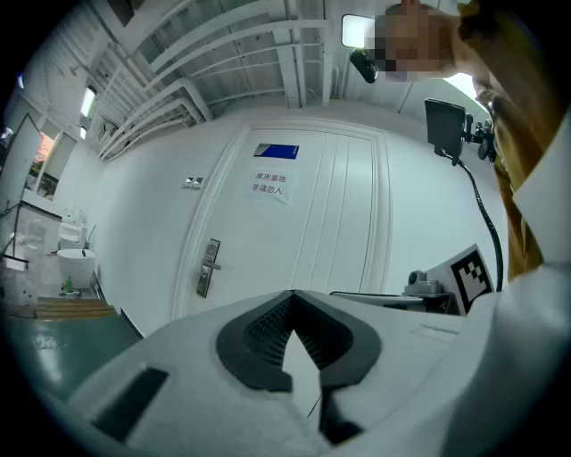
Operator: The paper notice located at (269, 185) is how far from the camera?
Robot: Approximately 0.748 m.
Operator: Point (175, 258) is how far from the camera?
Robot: Approximately 0.717 m.
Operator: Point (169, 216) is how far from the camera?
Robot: Approximately 0.811 m.
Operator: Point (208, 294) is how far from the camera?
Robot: Approximately 0.643 m.
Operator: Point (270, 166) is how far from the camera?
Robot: Approximately 0.780 m.
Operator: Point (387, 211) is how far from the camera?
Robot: Approximately 0.622 m.
